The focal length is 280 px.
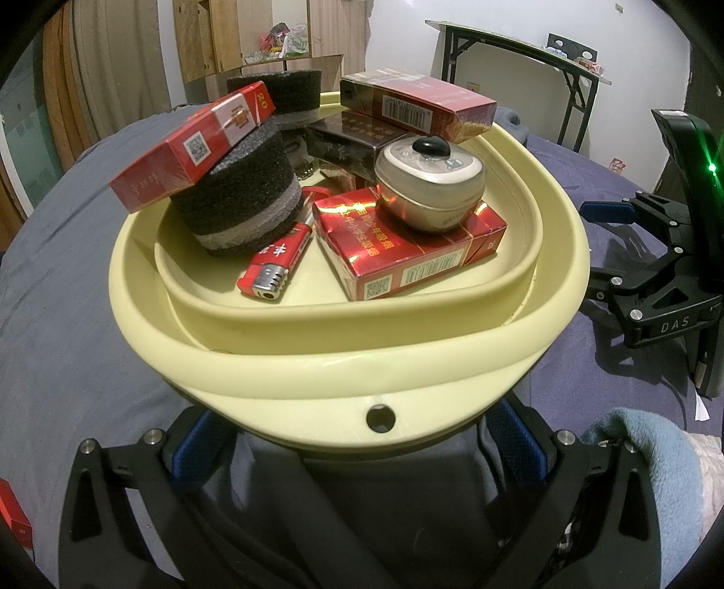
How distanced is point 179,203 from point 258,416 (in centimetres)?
11.6

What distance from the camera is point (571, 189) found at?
0.199 m

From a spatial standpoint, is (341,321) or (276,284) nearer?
(341,321)

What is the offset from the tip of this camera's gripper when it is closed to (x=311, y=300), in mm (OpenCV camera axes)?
(-24, -33, 20)

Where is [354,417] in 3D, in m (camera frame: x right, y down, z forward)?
(-0.001, 0.034, 0.073)

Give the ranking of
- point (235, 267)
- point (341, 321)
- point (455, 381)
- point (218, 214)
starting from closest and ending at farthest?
point (455, 381)
point (341, 321)
point (218, 214)
point (235, 267)

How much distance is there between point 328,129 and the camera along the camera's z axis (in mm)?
155

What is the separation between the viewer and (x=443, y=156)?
0.108m

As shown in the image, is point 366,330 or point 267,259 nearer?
point 366,330

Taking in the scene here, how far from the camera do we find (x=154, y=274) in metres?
0.129

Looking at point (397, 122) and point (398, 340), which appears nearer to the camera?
point (398, 340)

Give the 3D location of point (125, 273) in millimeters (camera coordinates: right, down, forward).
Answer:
(-119, -12, 105)

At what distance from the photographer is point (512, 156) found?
160 mm

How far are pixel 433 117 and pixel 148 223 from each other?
0.183 meters

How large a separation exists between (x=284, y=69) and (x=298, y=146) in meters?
1.686

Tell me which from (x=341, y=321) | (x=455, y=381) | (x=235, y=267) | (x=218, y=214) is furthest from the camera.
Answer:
(x=235, y=267)

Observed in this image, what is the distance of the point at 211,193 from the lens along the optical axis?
0.389ft

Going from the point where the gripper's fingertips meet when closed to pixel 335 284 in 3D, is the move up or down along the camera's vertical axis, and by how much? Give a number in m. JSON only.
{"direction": "up", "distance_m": 0.042}

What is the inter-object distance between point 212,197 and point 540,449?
17.5cm

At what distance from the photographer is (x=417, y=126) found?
140 millimetres

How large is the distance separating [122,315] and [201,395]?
0.197 ft

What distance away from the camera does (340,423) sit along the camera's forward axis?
2.84 inches

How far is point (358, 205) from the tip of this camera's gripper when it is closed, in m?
0.086

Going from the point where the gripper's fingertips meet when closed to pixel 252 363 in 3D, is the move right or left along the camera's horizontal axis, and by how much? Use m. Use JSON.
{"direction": "left", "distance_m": 0.032}

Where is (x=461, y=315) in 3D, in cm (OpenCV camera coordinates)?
(4.2, 0.7, 10.6)

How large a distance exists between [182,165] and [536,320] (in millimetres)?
156

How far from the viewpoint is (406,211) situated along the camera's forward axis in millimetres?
122
